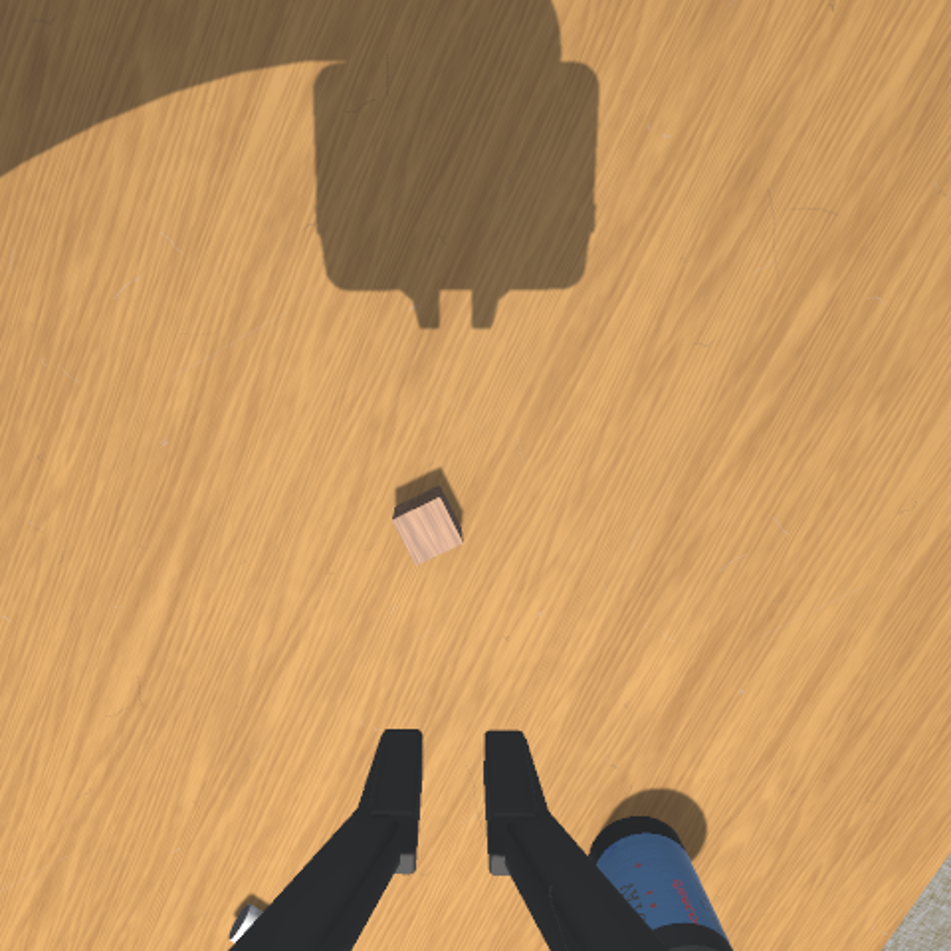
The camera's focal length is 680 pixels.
By how much should the gripper move forward to bring its tips level with the bottle (millimeters)? Just the number.
=> 180
By how much should the gripper move forward to bring its tips level with the cube (millimeters)? Just the number.
=> 202
By how much should the gripper move forward to bring its tips level with point (381, 660) (millimeters)? Just the number.
=> 228
By how much should the gripper move forward to bring its tips level with point (888, 577) (millimeters)? Just the number.
=> 237
How much left-right adjustment before the fingers are lined up with the bottle (millimeters)?
=> 111 to the right
Would the jaws have to travel up or down in the wrist-cam image to be aimed directly at the bottle?
=> down
Looking at the image, is the cube situated on the gripper's left or right?
=> left
